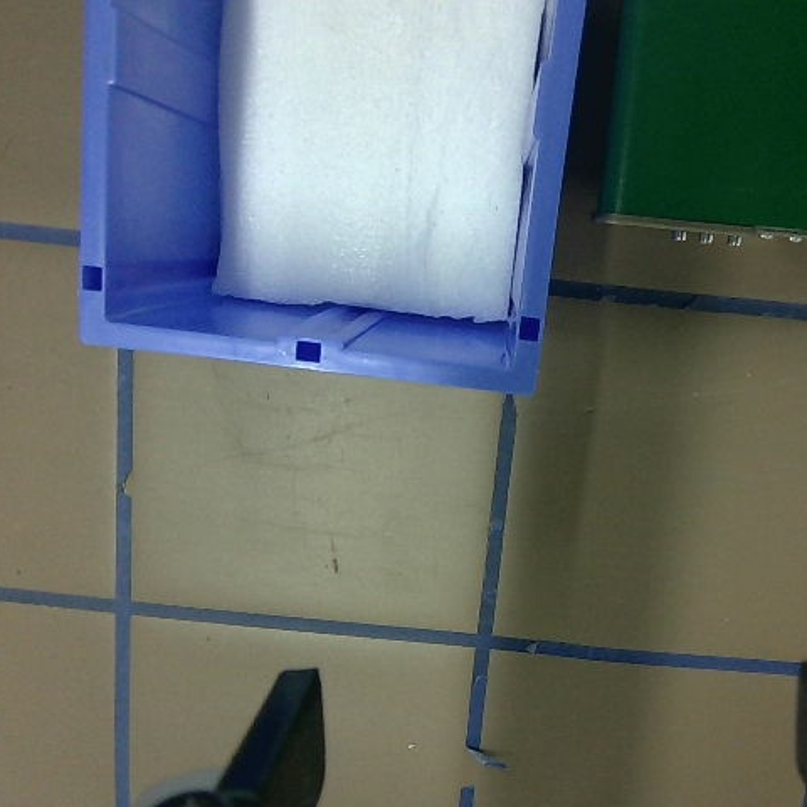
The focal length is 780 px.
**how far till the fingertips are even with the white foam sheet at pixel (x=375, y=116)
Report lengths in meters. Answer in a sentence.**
Along the tool axis, the white foam sheet sits beyond the tool tip by 0.279 m.

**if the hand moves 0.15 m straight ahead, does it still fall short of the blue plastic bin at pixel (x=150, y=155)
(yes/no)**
Yes.

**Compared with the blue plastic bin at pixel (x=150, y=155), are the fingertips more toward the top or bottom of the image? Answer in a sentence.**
The fingertips are nearer the bottom of the image than the blue plastic bin at pixel (x=150, y=155).

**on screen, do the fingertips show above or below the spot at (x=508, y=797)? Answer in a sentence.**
The fingertips appear above the spot at (x=508, y=797) in the image.

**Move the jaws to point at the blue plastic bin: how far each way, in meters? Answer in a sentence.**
To point right at the blue plastic bin, I need to shift 0.170 m left and 0.151 m up.

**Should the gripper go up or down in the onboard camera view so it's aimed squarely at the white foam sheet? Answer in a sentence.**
In the gripper's camera frame, the direction toward the white foam sheet is up.

